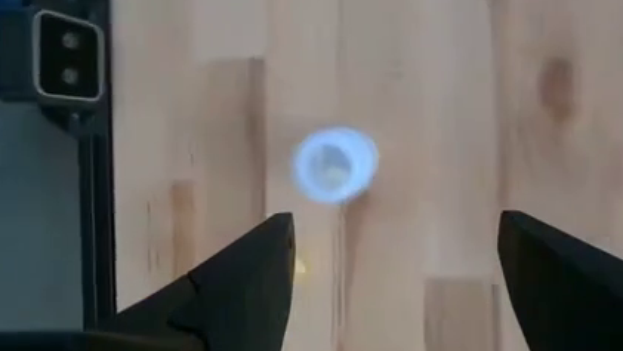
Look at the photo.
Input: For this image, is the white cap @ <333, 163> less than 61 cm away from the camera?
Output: Yep
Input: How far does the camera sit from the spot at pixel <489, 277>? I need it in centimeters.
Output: ~24.9 cm
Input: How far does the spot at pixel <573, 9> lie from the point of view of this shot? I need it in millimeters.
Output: ~227 mm
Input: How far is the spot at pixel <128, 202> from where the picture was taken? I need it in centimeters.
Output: ~29.5 cm
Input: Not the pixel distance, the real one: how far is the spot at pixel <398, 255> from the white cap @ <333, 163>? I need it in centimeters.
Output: ~6.1 cm
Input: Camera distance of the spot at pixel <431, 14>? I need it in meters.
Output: ~0.244 m
